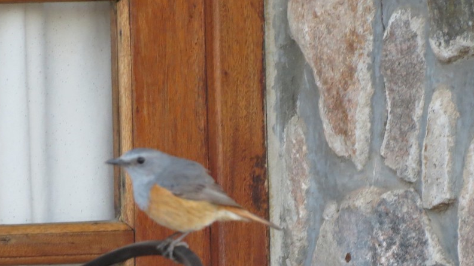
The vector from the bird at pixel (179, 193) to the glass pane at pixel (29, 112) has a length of 27.4 cm.
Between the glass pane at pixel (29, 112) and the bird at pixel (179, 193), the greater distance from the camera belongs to the glass pane.
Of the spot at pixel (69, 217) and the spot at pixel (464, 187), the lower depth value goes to the spot at pixel (464, 187).
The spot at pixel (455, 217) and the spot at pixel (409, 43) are 17.4 cm apart.
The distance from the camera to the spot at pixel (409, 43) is 113.5 cm.
